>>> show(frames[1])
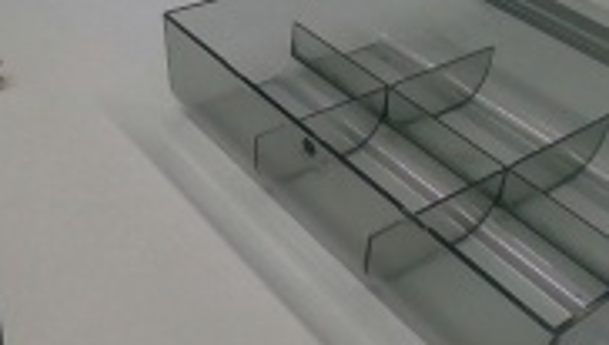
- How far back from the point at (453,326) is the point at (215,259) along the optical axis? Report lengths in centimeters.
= 3.9
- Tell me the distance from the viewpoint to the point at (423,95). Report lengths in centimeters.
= 29.6
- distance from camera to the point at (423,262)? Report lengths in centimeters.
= 19.7
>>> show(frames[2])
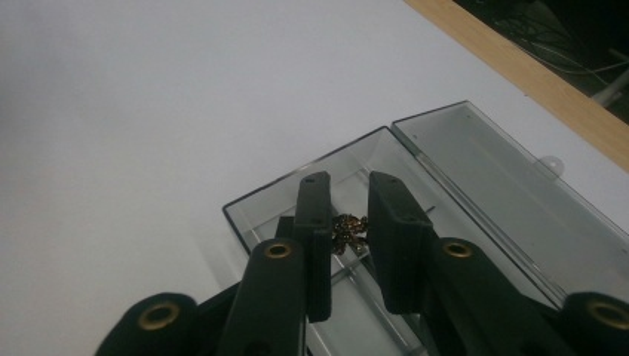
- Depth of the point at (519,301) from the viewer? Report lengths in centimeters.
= 5.3
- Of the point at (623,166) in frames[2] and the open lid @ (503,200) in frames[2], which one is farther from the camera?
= point at (623,166) in frames[2]
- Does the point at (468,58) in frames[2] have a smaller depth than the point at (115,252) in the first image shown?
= no
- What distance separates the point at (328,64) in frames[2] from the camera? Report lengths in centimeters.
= 32.2
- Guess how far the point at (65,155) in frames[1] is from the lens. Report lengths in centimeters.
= 27.3
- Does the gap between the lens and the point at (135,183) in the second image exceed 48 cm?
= no
